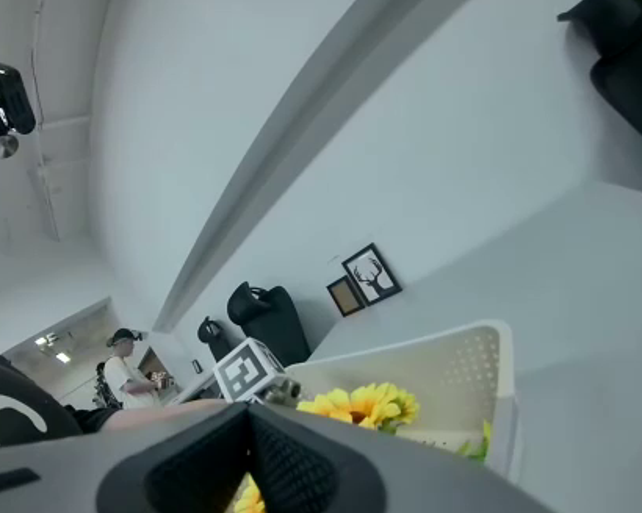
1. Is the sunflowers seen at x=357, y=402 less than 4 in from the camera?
No.
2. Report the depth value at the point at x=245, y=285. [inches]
About 38 in.
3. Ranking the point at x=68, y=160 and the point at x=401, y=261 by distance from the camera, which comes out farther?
The point at x=68, y=160.
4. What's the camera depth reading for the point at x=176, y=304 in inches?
About 66 in.
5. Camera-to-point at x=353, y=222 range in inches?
About 34 in.
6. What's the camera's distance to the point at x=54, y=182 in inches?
About 48 in.
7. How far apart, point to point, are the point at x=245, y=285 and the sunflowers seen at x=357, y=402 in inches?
About 34 in.
